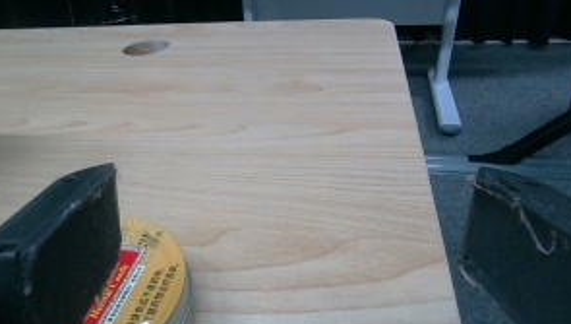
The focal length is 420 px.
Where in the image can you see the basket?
Can't see any basket
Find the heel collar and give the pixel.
Can't see any heel collar
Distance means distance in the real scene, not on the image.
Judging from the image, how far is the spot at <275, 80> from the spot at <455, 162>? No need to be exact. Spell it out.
One hundred sixteen centimetres
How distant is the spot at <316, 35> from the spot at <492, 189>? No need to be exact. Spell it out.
Thirty-seven centimetres
